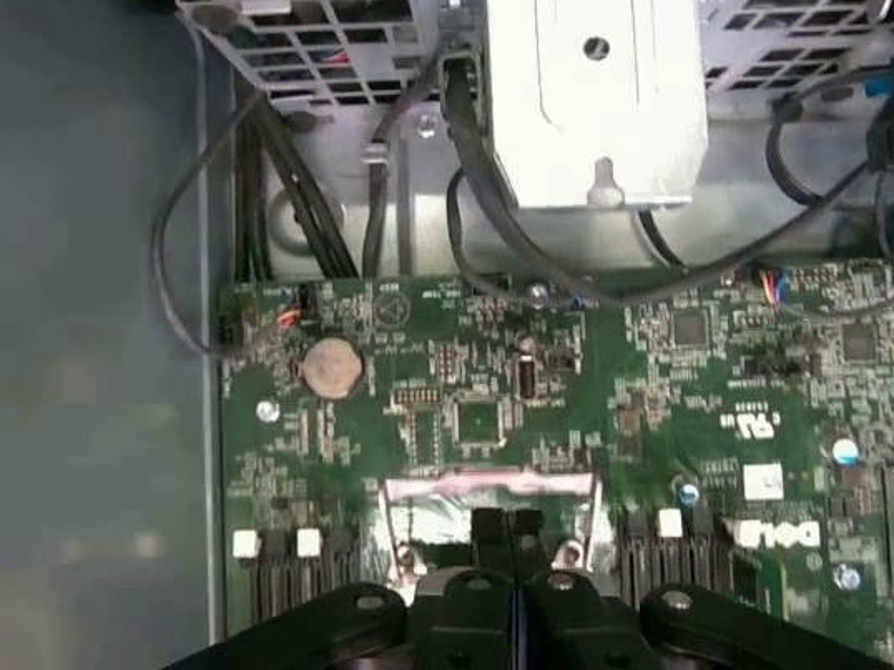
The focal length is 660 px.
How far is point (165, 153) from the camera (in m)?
0.198
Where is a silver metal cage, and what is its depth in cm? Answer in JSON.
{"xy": [600, 39], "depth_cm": 14.9}
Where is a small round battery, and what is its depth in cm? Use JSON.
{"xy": [329, 368], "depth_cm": 22.2}
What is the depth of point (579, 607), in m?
0.099
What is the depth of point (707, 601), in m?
0.099
